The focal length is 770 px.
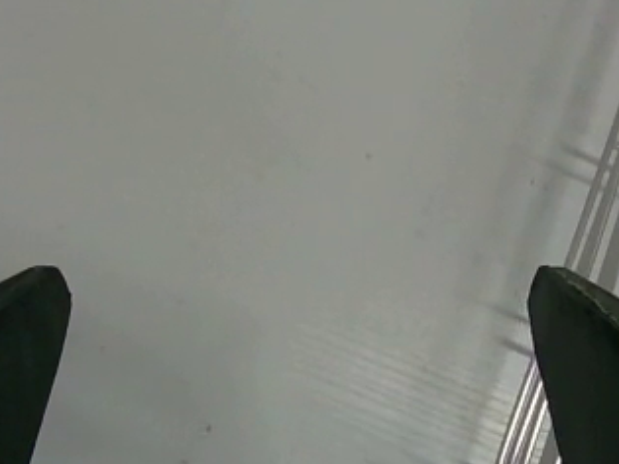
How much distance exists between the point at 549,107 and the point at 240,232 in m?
0.176

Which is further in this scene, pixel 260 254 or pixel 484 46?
pixel 484 46

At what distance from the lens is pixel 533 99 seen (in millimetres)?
403

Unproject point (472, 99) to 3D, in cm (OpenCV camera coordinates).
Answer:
(8.6, -7.0, 40.0)

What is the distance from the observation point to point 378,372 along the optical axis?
14.58 inches

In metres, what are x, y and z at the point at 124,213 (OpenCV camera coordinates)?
(-0.089, -0.009, 0.373)

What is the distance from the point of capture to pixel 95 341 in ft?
1.185

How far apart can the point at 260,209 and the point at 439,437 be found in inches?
5.46

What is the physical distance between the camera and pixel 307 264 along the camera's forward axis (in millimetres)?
376

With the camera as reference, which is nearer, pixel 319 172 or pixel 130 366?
pixel 130 366

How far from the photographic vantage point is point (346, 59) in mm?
397

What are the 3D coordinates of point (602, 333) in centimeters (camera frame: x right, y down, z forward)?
(4.2, 1.5, 11.0)

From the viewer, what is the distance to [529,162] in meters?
0.396

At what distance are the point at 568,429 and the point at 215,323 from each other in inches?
10.08

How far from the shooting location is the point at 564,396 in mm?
129

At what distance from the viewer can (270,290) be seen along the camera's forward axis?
0.373 metres

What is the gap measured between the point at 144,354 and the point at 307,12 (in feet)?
0.631

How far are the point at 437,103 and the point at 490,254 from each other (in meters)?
0.083

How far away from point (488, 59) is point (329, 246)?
13.3cm

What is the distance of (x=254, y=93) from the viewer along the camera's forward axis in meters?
0.390
